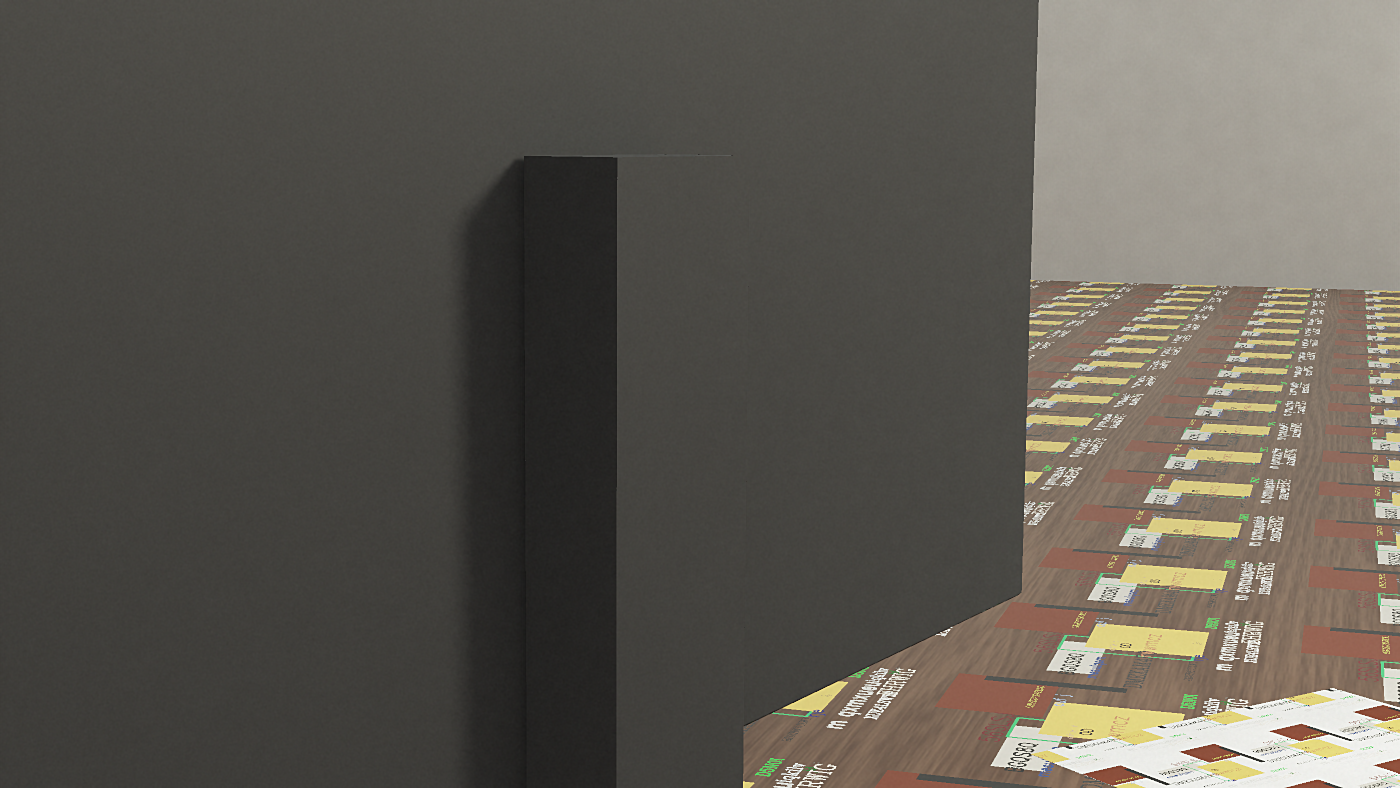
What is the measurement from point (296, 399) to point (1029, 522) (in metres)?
1.137

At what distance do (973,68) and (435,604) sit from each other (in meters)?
0.294

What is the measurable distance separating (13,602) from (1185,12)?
3.629 meters

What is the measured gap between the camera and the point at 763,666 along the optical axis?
21.66 inches

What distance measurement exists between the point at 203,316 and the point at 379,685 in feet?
0.304

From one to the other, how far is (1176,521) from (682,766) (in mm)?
1075

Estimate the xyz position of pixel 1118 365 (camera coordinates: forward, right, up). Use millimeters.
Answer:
(2470, 518, 35)

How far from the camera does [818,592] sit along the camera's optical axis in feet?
1.883

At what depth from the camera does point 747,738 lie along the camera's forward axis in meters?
0.945

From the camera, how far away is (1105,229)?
12.558 feet

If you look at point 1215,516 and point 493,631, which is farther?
point 1215,516

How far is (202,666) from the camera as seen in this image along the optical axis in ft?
1.217

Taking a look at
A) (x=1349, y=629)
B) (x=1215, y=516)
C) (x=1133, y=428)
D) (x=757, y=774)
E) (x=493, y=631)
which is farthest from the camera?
(x=1133, y=428)

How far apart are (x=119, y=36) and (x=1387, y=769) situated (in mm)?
734

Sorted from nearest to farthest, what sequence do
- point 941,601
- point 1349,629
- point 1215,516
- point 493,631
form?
point 493,631 < point 941,601 < point 1349,629 < point 1215,516

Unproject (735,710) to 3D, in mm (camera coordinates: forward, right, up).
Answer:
(486, 9, -77)

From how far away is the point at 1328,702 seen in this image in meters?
1.011

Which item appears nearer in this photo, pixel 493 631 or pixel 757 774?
pixel 493 631

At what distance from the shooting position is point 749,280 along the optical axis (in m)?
0.528

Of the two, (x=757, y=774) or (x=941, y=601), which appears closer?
(x=941, y=601)

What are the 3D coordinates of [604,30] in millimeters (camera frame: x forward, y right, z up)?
(464, -22, 85)

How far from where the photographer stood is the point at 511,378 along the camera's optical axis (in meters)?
0.444

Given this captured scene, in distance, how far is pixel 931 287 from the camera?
0.622 m
